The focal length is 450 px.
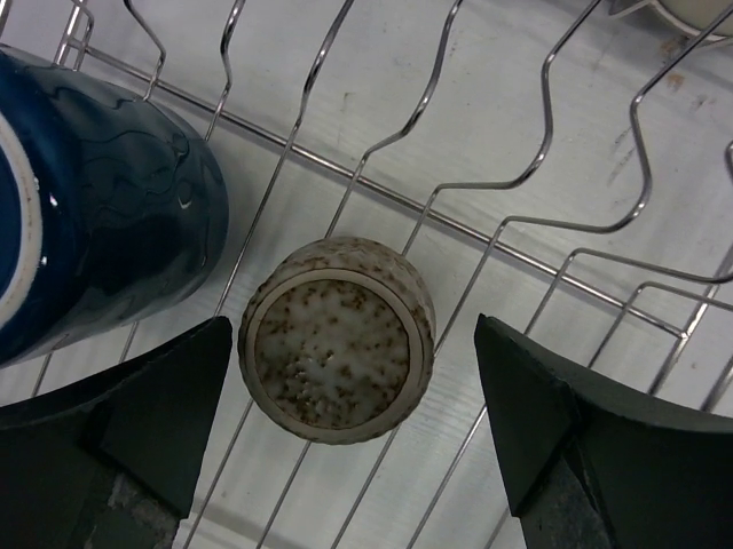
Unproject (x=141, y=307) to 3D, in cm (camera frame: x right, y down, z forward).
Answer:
(-7.4, 0.9, 14.1)

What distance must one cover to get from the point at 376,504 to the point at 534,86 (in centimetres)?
21.1

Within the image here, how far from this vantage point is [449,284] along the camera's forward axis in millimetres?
206

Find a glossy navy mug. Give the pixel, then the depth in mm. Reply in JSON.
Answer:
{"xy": [104, 219], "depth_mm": 108}

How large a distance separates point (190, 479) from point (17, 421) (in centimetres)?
5.5

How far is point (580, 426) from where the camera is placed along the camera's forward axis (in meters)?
0.07

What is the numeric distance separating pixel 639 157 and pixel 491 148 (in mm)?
65

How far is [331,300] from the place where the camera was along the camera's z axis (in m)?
0.14

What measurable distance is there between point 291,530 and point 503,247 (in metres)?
0.17

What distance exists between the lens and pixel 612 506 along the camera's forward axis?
2.54 inches

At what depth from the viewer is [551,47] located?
0.632 ft

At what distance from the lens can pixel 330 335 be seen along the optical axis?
0.475 ft

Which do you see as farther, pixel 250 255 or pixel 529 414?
pixel 250 255

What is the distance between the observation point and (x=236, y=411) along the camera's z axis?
219mm

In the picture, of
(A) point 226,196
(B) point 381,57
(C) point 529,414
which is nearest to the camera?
(C) point 529,414

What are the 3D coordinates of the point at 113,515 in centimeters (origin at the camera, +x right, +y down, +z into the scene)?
(-5.1, 4.6, 8.6)

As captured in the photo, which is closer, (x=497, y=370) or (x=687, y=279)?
(x=497, y=370)

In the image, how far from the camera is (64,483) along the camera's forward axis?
0.07 metres
